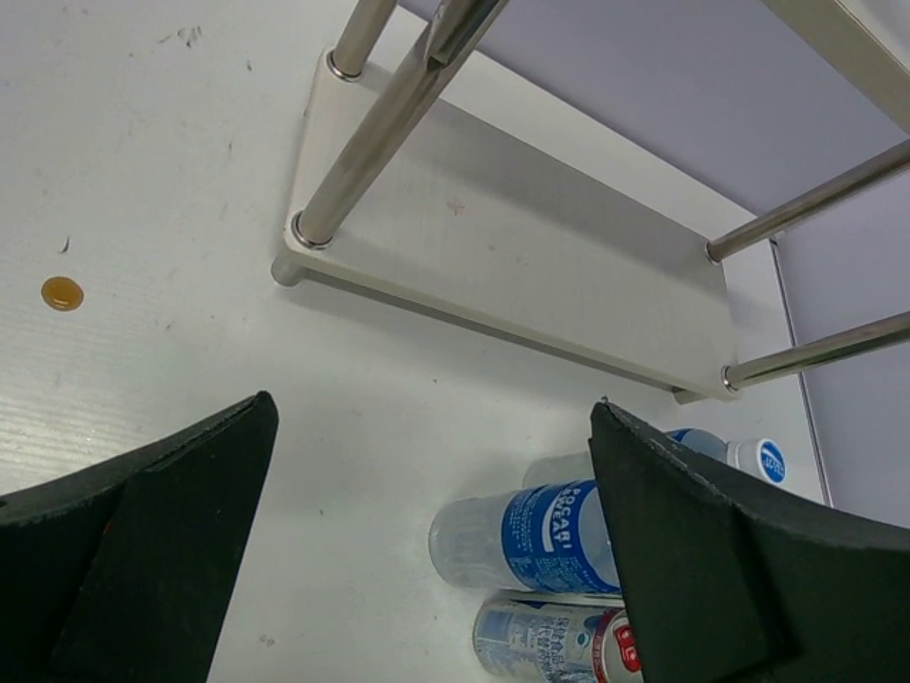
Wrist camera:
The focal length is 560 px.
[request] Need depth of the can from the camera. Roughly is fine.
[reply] The can sits about 0.37 m away.
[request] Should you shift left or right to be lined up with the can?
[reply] Right, as far as I can tell.
